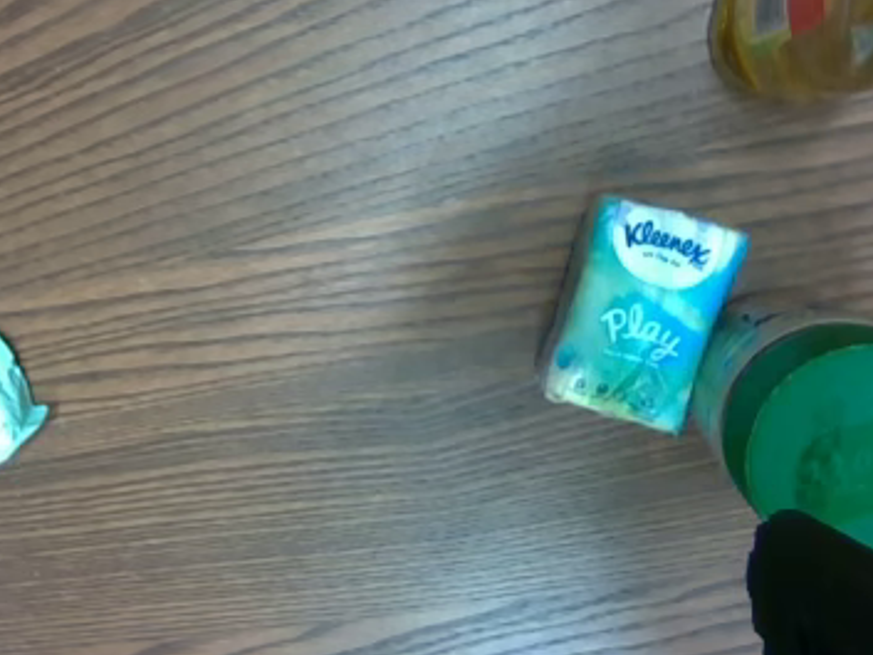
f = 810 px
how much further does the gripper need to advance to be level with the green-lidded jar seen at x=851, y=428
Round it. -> Still 10 cm.
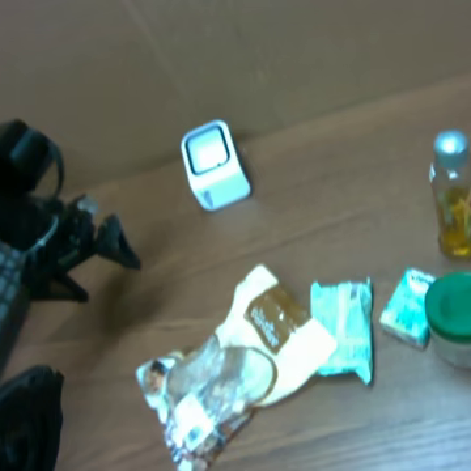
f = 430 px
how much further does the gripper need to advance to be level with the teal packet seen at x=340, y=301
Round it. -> Still 36 cm.
